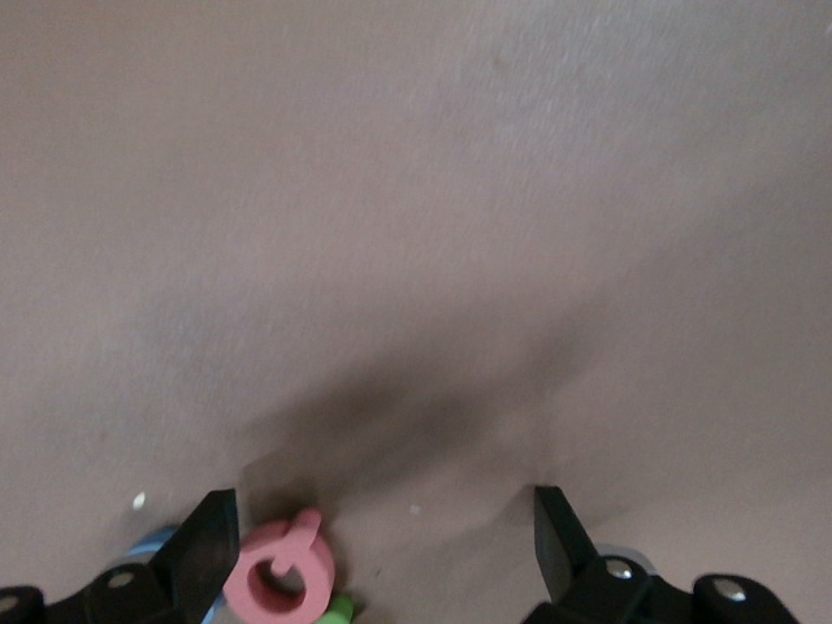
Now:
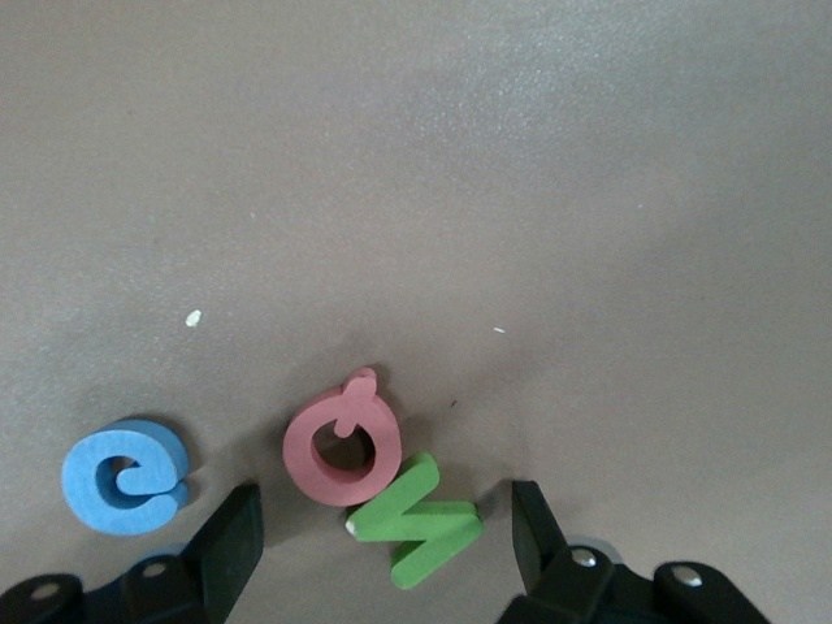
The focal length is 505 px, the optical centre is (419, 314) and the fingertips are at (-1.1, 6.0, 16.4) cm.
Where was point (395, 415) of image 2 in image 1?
[329, 558]
